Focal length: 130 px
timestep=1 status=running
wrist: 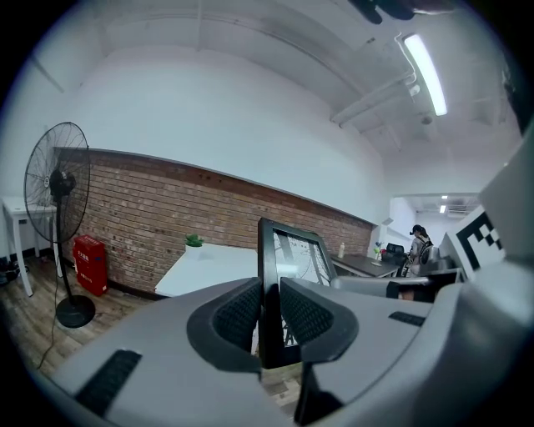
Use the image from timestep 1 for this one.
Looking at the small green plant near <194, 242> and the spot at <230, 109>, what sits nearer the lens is the small green plant near <194, 242>.
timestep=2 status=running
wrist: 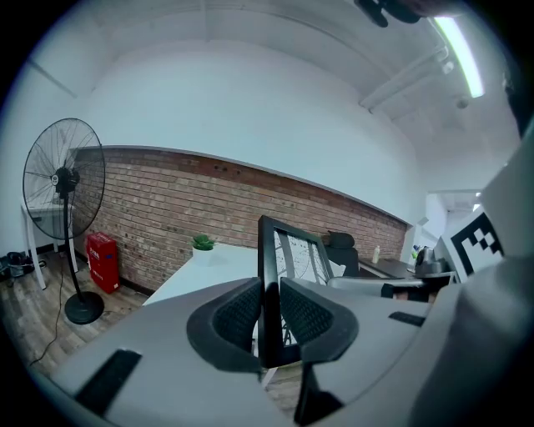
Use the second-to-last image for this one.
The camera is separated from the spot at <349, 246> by 198.0 cm.
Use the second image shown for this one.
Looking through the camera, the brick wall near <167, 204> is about 92.6 cm away.
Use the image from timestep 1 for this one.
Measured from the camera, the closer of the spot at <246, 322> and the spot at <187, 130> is the spot at <246, 322>.
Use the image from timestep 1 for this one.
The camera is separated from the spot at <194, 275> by 55.5 cm.
